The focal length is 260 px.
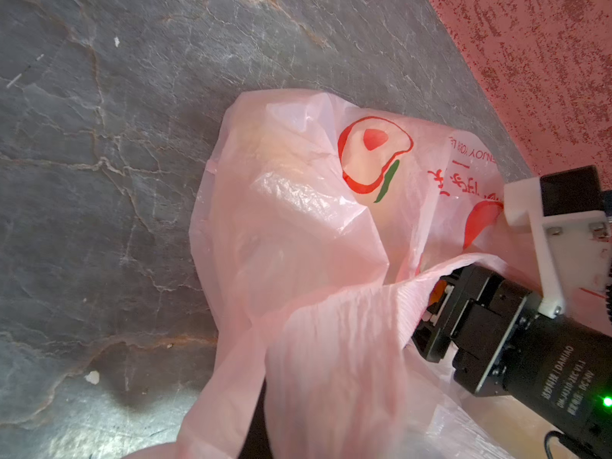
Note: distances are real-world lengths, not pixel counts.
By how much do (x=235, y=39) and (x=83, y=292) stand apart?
19.6 centimetres

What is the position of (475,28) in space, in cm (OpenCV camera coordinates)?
(27.5, -31.0, 45.3)

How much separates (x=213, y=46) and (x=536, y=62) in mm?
550

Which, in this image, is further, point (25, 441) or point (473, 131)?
point (473, 131)

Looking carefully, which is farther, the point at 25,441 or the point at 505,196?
the point at 505,196

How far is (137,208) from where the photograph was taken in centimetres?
14.7

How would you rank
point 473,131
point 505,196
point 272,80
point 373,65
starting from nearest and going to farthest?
1. point 505,196
2. point 272,80
3. point 373,65
4. point 473,131

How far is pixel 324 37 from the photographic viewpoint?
0.262 meters

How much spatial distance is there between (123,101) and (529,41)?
1.947 ft

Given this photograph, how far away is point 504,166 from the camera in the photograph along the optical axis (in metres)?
0.527

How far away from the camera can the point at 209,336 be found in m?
0.165

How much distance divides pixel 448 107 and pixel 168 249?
0.437 m

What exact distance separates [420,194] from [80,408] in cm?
22.9

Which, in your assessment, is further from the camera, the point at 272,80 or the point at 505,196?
the point at 272,80

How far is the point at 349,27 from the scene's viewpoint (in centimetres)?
28.9

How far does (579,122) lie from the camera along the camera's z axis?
0.536 m

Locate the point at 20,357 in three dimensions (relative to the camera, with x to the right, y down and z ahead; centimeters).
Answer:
(-13.6, 5.7, 11.0)

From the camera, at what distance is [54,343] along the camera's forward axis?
4.66 inches

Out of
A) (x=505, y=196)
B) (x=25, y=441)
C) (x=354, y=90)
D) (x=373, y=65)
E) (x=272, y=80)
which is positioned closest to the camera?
(x=25, y=441)

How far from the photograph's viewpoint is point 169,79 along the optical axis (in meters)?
0.165

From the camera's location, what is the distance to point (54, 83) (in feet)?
0.418

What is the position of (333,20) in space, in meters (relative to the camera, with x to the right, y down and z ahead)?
(0.027, -0.205, 0.274)
